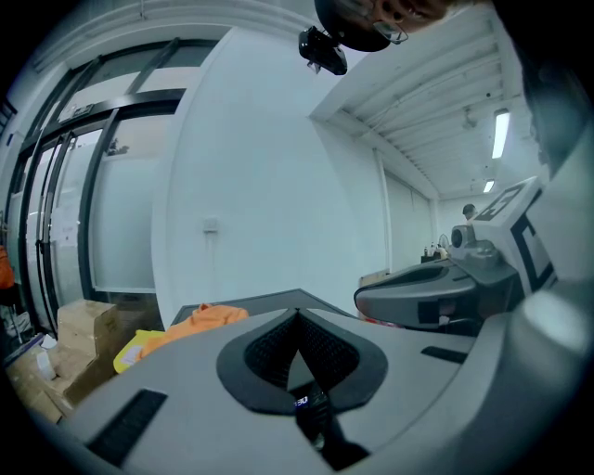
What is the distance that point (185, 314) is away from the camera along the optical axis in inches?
16.15

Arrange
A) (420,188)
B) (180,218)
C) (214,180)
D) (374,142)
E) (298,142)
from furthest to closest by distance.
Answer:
(420,188) > (374,142) > (298,142) > (214,180) > (180,218)

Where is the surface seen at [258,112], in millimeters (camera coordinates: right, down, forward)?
(-322, -1084, 943)

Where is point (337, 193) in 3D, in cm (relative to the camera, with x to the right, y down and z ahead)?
(39.3, -43.1, 127.1)

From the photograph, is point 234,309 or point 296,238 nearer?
point 234,309

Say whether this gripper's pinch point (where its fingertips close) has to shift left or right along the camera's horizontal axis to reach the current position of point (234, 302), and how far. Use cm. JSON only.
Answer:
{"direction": "left", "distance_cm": 28.6}

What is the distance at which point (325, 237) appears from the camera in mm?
1185

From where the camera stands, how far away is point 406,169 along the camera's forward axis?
2.01 m

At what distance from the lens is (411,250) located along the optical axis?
216.9 centimetres

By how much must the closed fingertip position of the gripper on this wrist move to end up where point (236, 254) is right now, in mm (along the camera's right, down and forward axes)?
(-399, 52, 764)

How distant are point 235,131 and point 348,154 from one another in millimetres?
1192

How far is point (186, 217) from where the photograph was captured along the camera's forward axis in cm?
73.8

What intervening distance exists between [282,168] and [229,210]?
522 mm

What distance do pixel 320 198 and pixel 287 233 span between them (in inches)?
17.48

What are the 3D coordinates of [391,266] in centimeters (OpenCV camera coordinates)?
(132.6, 39.3, 171.9)

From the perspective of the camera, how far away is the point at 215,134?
2.639 ft

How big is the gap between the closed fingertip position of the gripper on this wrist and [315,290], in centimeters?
110.0

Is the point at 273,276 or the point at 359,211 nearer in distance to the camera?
the point at 273,276

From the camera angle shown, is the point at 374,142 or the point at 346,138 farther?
the point at 374,142

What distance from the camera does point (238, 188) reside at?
0.89 meters

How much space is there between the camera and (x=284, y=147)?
1044mm

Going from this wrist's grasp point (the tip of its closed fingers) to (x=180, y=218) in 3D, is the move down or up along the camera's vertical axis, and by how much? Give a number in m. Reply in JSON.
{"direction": "up", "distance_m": 0.179}

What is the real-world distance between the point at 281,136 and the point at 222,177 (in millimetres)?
620

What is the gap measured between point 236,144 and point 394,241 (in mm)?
2256

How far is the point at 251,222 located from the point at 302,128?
1.03m

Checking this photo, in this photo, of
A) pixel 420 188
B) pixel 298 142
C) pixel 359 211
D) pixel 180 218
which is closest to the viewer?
pixel 180 218

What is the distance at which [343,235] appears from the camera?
128.3 centimetres
